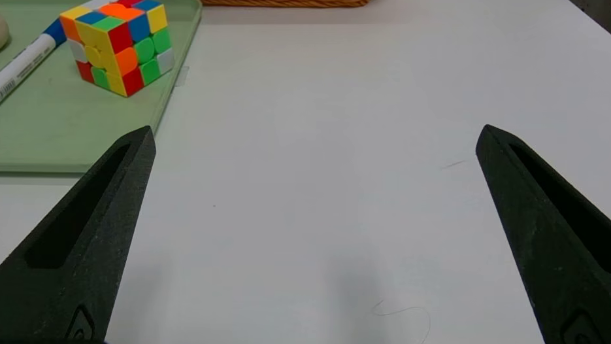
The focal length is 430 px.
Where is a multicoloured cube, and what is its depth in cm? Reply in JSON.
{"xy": [115, 29], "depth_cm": 29.2}
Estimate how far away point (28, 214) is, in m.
0.24
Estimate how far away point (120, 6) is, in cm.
31.5
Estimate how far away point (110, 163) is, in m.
0.10
